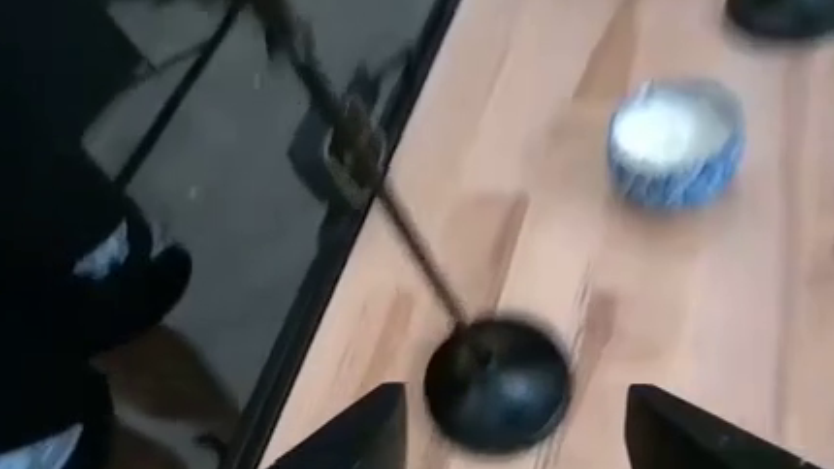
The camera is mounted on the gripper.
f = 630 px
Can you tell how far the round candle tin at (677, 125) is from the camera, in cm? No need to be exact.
29
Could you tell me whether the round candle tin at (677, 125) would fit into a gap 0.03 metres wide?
No.
